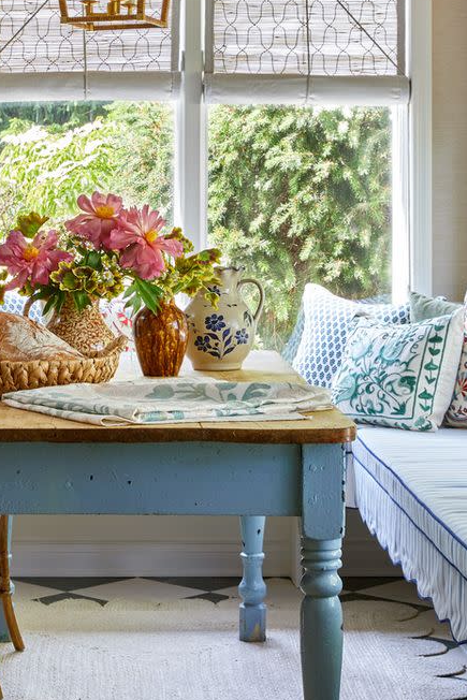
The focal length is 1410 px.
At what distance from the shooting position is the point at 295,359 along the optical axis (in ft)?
16.2

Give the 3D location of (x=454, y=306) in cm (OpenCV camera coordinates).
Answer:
(71, -14, 459)

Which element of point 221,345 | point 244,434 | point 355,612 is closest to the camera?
point 244,434

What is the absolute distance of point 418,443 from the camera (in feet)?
13.8

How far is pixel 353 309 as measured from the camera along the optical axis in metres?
4.88

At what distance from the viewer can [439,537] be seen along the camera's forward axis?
329 cm

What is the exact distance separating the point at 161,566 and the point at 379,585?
29.3 inches

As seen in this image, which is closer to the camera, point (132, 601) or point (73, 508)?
point (73, 508)

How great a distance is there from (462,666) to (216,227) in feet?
6.46

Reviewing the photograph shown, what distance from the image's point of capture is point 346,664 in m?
3.86

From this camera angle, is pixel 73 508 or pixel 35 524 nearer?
pixel 73 508

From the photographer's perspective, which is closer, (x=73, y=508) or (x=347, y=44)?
(x=73, y=508)

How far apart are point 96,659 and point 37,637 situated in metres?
0.28

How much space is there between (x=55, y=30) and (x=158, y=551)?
1910 mm

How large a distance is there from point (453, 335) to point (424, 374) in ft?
0.50

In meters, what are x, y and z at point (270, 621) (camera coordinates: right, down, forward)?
(0.11, 0.81, 4.29)

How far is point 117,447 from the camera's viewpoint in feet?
8.35

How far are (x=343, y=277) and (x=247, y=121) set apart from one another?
678 mm

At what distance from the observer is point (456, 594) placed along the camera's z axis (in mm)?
3141

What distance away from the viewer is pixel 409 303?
16.1 feet

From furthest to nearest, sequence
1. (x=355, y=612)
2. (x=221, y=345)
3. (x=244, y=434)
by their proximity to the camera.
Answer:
(x=355, y=612) → (x=221, y=345) → (x=244, y=434)

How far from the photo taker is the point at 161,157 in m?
5.15

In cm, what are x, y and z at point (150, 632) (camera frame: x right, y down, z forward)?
(-24, 82, 415)
